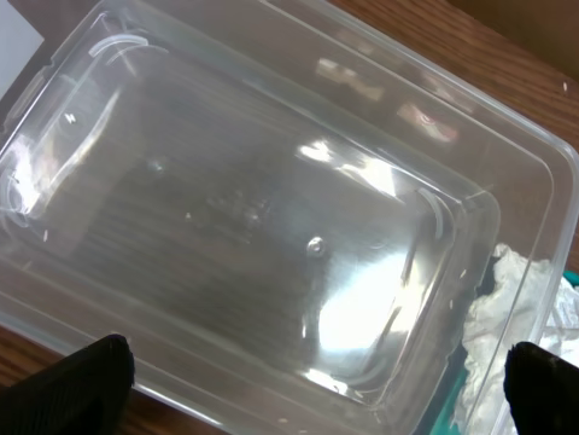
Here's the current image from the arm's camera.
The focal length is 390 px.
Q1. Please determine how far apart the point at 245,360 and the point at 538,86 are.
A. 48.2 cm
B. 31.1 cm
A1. B

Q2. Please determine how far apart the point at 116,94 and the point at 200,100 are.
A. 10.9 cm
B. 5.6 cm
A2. B

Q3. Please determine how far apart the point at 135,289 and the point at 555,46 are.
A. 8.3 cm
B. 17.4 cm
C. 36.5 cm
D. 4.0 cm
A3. C

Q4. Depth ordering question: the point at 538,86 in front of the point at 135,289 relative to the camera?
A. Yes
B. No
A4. B

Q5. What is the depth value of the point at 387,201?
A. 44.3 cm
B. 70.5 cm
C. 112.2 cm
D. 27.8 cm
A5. D

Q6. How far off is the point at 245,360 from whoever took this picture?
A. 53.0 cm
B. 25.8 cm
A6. B

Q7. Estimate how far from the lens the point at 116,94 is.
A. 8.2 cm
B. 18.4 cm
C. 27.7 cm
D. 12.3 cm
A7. C

